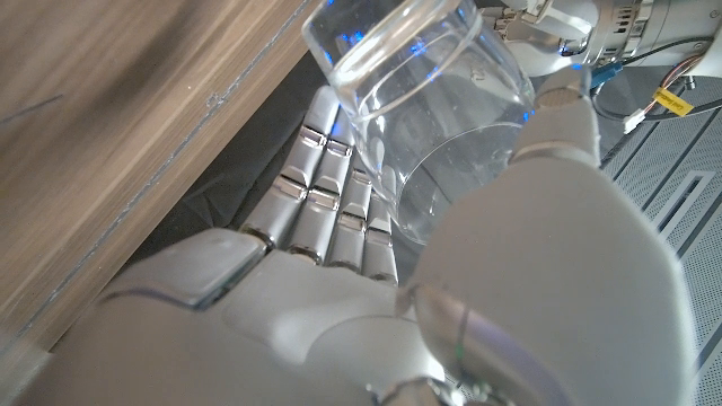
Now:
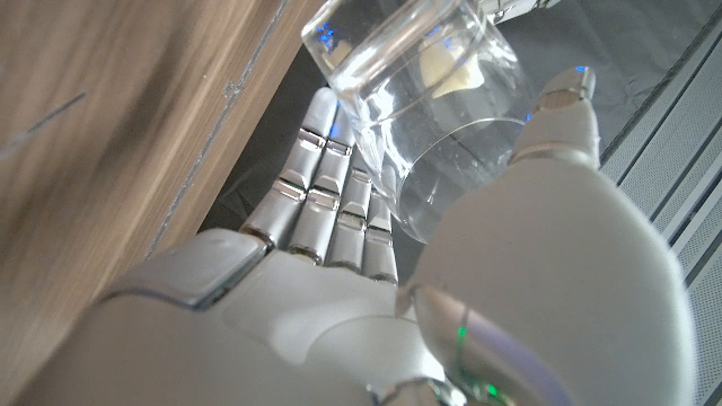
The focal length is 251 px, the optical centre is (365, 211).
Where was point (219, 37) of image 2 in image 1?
[210, 56]
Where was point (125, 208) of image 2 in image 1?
[79, 200]
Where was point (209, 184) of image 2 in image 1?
[175, 184]
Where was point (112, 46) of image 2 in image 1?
[100, 58]
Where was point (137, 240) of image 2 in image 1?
[83, 234]
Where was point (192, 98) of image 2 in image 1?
[172, 105]
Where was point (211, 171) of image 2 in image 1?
[180, 172]
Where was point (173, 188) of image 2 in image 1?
[135, 186]
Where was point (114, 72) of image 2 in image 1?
[97, 79]
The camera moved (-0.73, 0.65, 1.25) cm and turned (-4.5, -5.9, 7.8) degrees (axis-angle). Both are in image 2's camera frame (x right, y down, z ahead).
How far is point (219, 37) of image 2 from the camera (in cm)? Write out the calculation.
In image 1: (210, 56)
Lens distortion: small, but non-square pixels can throw off triangulation
Depth ≈ 16.7 cm
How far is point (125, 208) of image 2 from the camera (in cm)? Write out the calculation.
In image 1: (79, 200)
Lens distortion: small
Without the rotation = (79, 200) rotated by (4.5, 5.9, -7.8) degrees = (132, 216)
Disparity in y = 216 - 208 = 8 px, too small to triangulate
Depth ≈ 17.0 cm
